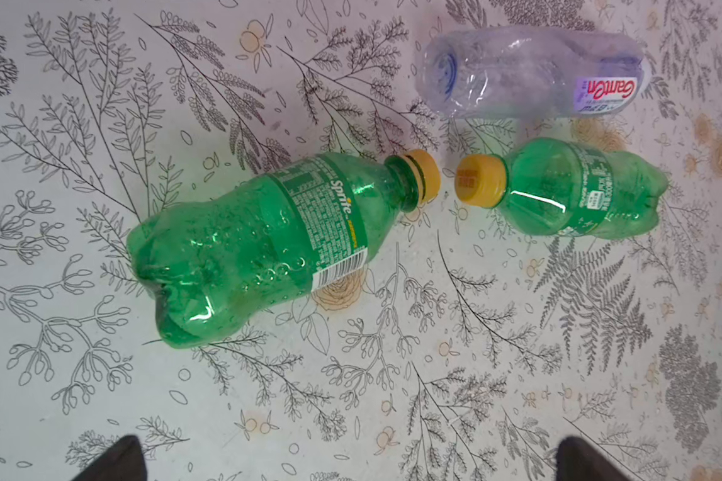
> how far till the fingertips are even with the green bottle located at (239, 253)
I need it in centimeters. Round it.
9 centimeters
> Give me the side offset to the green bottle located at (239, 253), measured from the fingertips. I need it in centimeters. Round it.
left: 5 centimeters
